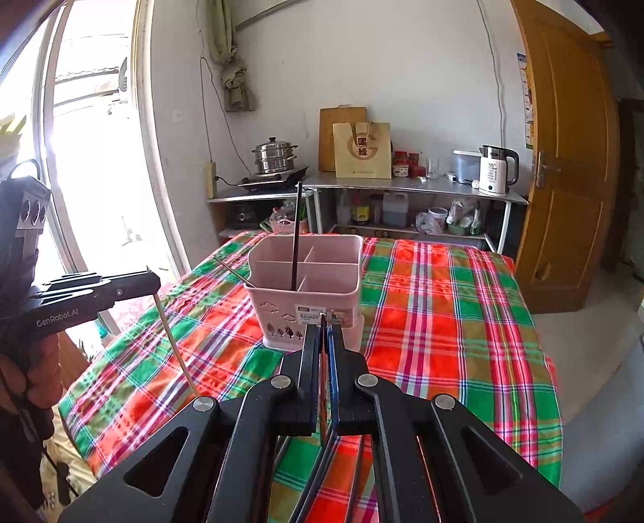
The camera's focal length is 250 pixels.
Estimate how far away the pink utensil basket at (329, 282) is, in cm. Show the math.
Real span ~ 14.1 cm
Edge pixels: (248, 293), (360, 292)
Span in the image = sqrt((360 - 248)**2 + (293 - 292)**2) = 112 px
Distance from the camera = focal length * real span / span in the image = 250 * 14.1 / 112 = 31.5 cm
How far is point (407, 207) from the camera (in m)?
1.417
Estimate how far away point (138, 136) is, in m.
0.967
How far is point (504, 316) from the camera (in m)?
0.339
